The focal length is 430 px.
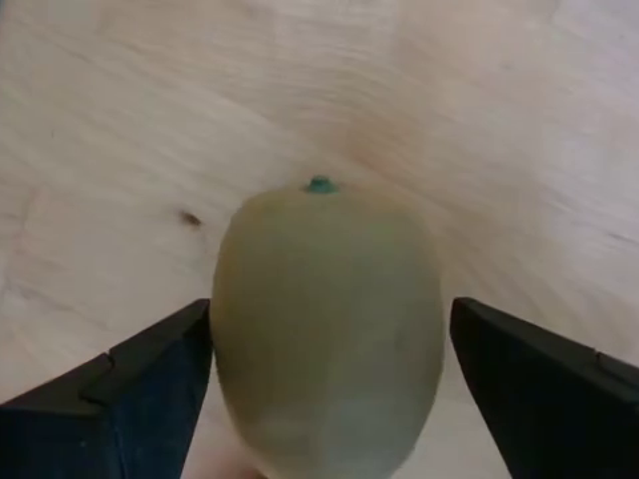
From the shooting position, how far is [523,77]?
0.348 feet

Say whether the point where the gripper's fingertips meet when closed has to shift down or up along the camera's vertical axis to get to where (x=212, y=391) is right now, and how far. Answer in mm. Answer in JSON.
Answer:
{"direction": "down", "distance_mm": 29}

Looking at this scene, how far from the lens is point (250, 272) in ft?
0.297

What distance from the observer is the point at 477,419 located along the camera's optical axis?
133mm

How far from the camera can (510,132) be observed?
4.33 inches

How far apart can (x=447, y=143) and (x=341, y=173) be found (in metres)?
0.028

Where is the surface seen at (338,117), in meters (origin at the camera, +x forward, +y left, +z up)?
(0.111, -0.005, 0.031)

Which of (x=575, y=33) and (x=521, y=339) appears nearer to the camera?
(x=521, y=339)

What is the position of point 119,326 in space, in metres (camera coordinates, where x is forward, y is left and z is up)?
(0.132, 0.064, -0.028)

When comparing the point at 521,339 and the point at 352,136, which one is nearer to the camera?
the point at 521,339

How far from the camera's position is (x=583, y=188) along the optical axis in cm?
11.3

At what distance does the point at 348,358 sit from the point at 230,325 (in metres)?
0.026

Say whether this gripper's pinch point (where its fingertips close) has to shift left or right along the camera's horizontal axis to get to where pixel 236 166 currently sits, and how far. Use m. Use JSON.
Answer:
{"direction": "left", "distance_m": 0.025}

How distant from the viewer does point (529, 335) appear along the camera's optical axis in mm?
83

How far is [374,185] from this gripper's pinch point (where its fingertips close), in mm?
36

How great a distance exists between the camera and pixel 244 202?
11.7 cm

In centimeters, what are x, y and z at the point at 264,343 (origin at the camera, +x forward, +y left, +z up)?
(8.8, 1.2, -2.2)

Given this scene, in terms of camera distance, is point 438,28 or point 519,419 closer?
point 519,419

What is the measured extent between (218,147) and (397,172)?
4.8 centimetres

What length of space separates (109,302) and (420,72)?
111mm

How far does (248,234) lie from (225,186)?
1.10 inches

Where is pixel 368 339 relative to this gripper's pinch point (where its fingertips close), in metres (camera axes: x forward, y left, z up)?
(-0.021, -0.007, -0.002)

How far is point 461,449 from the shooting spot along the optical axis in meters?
0.137

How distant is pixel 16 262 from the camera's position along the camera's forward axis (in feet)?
0.420

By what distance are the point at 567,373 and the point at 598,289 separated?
0.062 metres
